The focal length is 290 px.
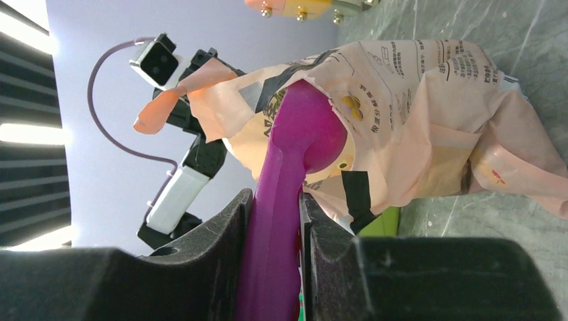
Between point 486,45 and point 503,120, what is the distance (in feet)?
0.383

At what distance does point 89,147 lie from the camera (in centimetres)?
95.0

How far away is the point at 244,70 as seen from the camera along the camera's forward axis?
909 millimetres

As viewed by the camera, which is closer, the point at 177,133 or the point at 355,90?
the point at 355,90

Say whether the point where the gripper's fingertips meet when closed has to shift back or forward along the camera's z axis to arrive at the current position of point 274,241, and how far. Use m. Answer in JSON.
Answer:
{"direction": "back", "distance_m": 0.037}

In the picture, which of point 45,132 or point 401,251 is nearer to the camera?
point 401,251

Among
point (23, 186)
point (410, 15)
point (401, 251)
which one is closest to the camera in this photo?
point (401, 251)

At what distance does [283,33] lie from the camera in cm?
89.4

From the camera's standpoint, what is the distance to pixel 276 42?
897 millimetres

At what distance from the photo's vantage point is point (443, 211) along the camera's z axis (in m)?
0.321

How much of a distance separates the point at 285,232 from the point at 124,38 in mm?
998

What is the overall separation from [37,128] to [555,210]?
3.355 meters

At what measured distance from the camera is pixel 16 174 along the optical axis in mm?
2448

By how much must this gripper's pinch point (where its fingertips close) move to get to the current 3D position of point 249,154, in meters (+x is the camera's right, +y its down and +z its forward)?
(-0.026, -0.022, 0.085)

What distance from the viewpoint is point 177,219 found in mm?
569

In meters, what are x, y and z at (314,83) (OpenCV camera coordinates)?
(0.016, -0.047, 0.180)

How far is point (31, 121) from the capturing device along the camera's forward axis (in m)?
2.450

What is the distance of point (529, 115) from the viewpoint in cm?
18.7

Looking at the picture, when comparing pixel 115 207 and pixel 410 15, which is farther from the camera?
pixel 115 207

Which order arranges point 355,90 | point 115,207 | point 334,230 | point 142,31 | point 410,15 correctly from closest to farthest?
1. point 334,230
2. point 355,90
3. point 410,15
4. point 142,31
5. point 115,207

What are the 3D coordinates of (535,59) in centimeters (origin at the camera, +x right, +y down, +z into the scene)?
(18.5, -7.5, 21.6)

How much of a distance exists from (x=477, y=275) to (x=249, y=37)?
3.132ft

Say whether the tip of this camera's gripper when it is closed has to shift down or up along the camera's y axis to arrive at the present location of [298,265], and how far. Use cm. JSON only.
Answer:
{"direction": "down", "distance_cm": 2.1}

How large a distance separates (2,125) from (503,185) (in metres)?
3.108

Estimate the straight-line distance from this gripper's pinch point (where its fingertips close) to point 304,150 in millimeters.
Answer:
28

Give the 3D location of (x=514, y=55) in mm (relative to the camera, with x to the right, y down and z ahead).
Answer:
(184, -84, 234)

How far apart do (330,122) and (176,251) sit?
0.401 ft
